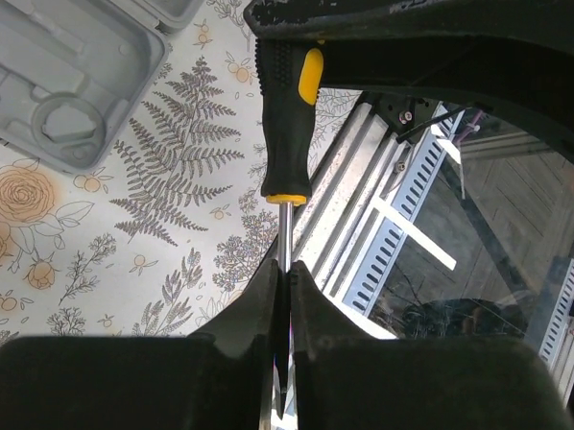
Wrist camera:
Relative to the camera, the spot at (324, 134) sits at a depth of 37.0 cm.
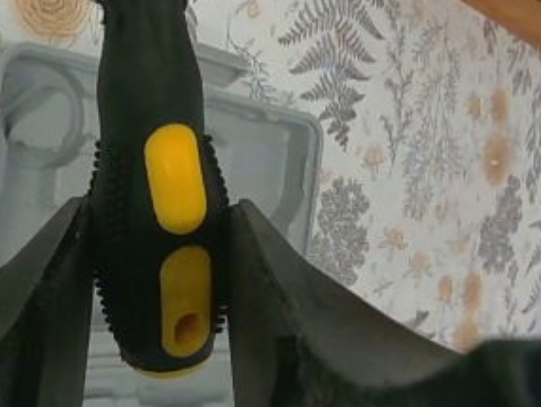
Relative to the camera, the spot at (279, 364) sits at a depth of 7.1 cm.
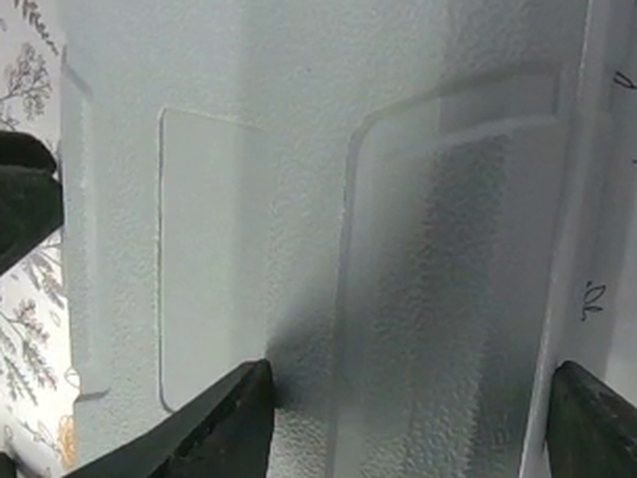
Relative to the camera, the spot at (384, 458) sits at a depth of 13.5 cm.
